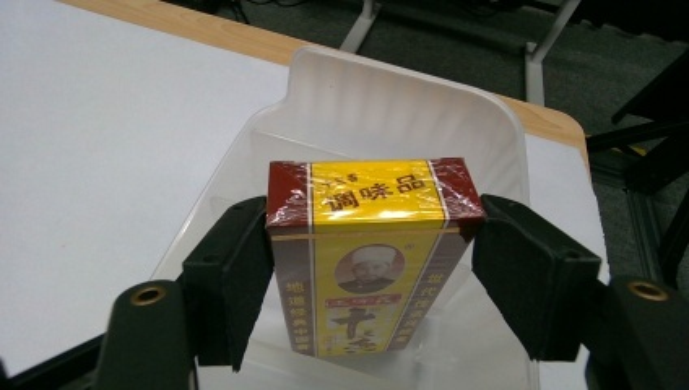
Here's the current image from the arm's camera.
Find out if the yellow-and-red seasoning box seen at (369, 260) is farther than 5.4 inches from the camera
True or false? false
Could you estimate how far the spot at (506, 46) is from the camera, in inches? 64.9 inches
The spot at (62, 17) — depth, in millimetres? 323 millimetres
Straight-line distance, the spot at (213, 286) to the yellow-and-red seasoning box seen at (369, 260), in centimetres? 4.5 centimetres
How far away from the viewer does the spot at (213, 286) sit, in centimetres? 6.4 centimetres
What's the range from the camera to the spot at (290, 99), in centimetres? 21.5 centimetres
